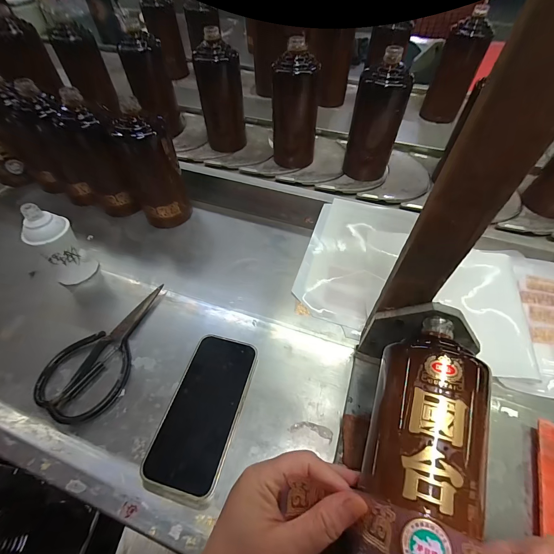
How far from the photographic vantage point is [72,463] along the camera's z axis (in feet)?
0.96

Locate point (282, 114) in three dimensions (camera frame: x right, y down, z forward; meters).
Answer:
(0.009, -0.289, 0.521)

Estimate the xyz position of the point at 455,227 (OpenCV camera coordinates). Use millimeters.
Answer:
(123, -34, 203)

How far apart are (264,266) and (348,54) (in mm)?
547

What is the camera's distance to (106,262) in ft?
1.53

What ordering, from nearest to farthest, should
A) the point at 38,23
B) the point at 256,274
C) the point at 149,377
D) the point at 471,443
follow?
the point at 471,443, the point at 149,377, the point at 256,274, the point at 38,23

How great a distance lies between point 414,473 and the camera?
0.628ft

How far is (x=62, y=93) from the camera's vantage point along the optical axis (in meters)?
0.40

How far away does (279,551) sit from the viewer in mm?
184

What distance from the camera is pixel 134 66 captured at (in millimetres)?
542

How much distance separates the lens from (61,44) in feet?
1.91

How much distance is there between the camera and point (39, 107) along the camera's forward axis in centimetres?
44.7

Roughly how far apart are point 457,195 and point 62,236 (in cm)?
45.5

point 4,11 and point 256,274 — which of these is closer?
point 256,274

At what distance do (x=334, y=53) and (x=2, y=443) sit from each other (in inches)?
32.97

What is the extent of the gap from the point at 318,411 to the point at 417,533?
15.7 centimetres

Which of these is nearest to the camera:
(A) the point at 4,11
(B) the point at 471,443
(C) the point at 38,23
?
(B) the point at 471,443

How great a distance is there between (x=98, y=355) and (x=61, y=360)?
4.0cm

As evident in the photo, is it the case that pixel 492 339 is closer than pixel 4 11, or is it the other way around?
pixel 492 339

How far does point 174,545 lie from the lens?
25.4 cm

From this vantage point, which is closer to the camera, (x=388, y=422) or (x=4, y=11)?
(x=388, y=422)

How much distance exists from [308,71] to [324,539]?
0.57m

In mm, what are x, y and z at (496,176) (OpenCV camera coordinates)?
(129, -59, 172)
